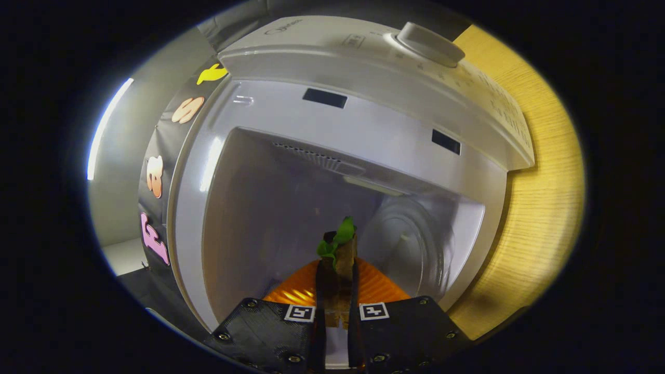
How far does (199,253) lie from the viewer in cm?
7.7

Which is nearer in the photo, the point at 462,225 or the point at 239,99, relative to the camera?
the point at 239,99

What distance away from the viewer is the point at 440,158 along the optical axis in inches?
3.50

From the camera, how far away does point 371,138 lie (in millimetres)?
86

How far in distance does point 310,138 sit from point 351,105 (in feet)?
0.10

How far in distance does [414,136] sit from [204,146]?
4.87 inches

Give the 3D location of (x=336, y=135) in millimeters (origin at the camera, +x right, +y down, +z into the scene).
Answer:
(0, -35, 85)

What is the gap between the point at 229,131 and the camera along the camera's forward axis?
0.08 metres

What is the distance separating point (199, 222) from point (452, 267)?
17.9 cm

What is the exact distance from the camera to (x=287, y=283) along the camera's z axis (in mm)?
94

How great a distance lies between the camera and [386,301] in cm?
7.5

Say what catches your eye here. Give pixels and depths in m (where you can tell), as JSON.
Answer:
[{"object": "microwave", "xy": [363, 120], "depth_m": 0.084}, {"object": "food", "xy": [340, 249]}, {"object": "light wooden table", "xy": [545, 208]}, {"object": "glass turntable", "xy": [410, 249]}]

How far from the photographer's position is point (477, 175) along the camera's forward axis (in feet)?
0.30

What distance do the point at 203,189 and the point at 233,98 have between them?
6.5 cm

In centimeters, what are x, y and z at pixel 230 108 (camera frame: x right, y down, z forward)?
(-6.4, -5.8, 7.4)

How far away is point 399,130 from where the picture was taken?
8.6cm

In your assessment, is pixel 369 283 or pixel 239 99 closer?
pixel 239 99
